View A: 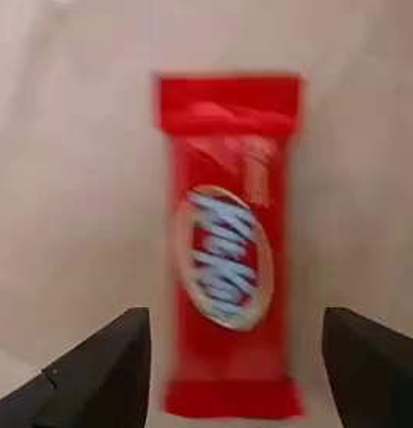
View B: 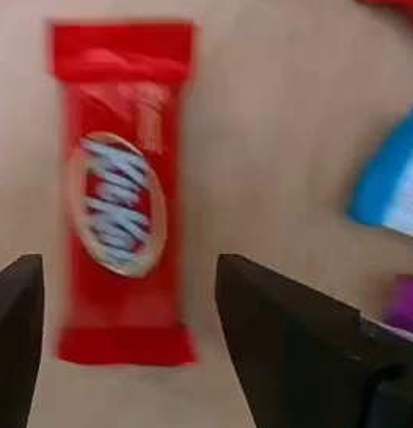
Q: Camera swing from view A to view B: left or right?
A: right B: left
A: A
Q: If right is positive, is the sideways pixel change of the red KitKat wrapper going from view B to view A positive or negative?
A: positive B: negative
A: A
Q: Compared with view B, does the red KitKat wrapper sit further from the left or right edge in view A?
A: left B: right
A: A
